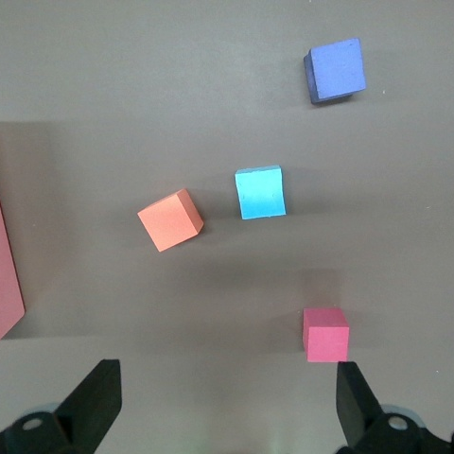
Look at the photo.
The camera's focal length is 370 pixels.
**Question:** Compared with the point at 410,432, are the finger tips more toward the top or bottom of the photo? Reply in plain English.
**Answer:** The finger tips are nearer the top of the photo than the point at 410,432.

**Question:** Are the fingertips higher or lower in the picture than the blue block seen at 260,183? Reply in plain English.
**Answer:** In the picture, the fingertips appear lower than the blue block seen at 260,183.

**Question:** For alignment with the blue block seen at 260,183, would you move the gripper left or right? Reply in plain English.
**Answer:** Relative to the gripper, the blue block seen at 260,183 is on the right.

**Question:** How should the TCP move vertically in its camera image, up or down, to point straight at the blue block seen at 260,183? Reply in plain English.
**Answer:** In the camera picture, the vertical way to aim at the blue block seen at 260,183 is up.

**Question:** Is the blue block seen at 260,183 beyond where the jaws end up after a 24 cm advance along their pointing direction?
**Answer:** yep

